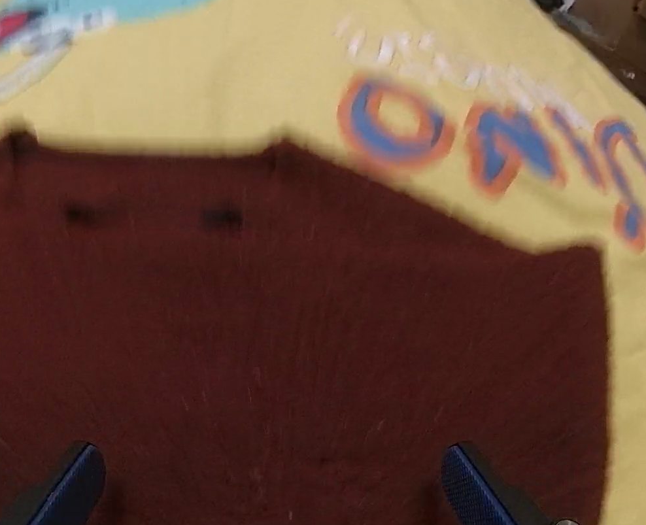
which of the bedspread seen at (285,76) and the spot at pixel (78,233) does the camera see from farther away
bedspread seen at (285,76)
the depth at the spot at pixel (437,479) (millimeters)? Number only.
126
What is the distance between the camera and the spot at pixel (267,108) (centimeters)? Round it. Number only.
25
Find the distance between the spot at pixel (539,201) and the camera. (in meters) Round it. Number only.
0.23
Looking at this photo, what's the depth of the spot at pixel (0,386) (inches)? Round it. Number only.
5
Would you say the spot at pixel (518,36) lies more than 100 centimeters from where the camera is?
Nope
